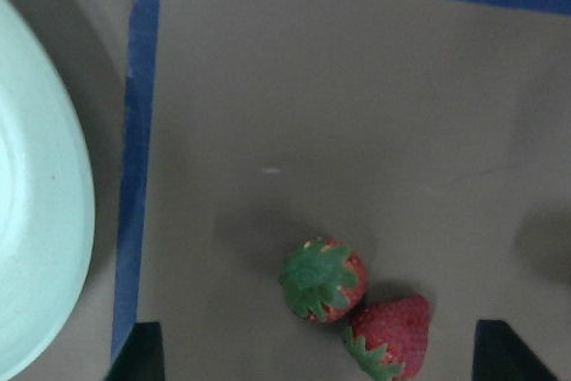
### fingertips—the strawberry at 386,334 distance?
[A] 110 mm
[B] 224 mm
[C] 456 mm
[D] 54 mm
D

